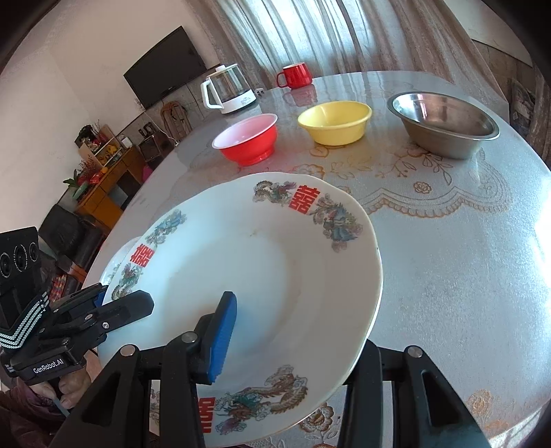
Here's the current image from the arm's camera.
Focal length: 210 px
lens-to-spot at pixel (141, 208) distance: 41.4 cm
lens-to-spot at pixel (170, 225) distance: 17.2 cm
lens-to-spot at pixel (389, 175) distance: 20.4 cm
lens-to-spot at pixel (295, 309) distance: 10.7 cm
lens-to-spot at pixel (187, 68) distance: 144.1 cm
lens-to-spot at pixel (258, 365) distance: 9.2 cm
